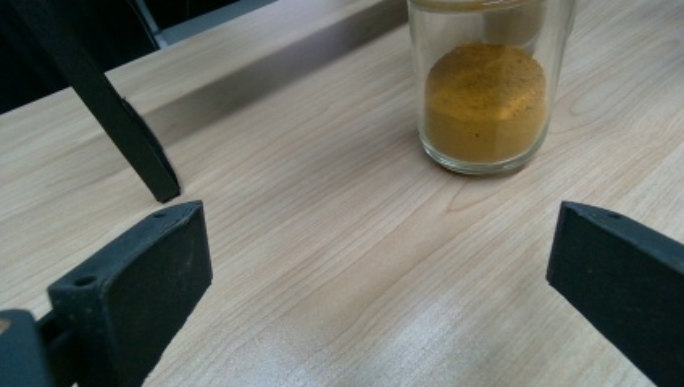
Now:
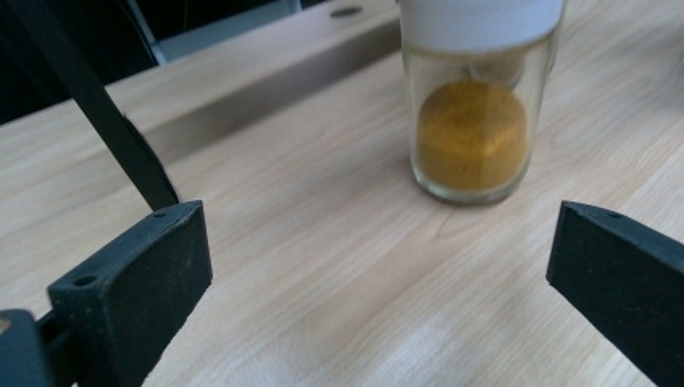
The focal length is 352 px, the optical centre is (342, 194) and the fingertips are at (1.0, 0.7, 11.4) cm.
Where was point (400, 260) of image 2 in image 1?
[409, 235]
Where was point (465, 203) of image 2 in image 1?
[478, 175]
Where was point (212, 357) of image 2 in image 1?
[211, 338]
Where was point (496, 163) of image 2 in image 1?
[511, 130]
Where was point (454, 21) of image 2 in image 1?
out of view
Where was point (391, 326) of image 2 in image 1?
[400, 304]
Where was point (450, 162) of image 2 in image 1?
[462, 130]
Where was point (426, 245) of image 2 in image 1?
[437, 220]
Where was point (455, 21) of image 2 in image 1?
out of view
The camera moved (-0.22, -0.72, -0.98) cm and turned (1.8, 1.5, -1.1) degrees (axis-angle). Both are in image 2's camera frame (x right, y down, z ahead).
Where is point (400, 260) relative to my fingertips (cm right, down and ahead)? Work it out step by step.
Match in image 1: (409, 235)
Lens distortion: small
Without the rotation = (409, 235) rotated by (-1.8, -1.5, 1.1) degrees = (399, 247)
Disparity in y = 247 - 260 = -13 px
Pixels from centre = 247 - 194 = 53 px
Depth = (focal length * move down - pixels from centre * move ahead) / disparity = (352 * (-0.72) - 53 * (-0.98)) / (-13) = (-253.44 - (-51.94)) / (-13) = -201.5 / (-13) = 15.5 cm
Right of the camera = (x - centre x) * depth / focal length = (400 - 342) * 15.5 / 352 = 2.6 cm
Down from the camera = (y - centre y) * depth / focal length = (260 - 194) * 15.5 / 352 = 2.9 cm
From the fingertips = (right, down, depth) - fingertips = (2.6, 2.9, 15.5) - (1.0, 0.7, 11.4) = (1.6, 2.2, 4.1) cm
Between the fingers? no
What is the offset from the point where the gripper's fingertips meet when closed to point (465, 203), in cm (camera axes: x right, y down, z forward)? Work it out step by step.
Match in image 1: (478, 175)
Lens distortion: small, but the parallax is too slight for a reliable depth
Estimated depth: about 18.1 cm
Right of the camera = (x - centre x) * depth / focal length = (465 - 342) * 18.1 / 352 = 6.3 cm
Down from the camera = (y - centre y) * depth / focal length = (203 - 194) * 18.1 / 352 = 0.5 cm
From the fingertips = (right, down, depth) - fingertips = (6.3, 0.5, 18.1) - (1.0, 0.7, 11.4) = (5.3, -0.2, 6.7) cm
Between the fingers? no
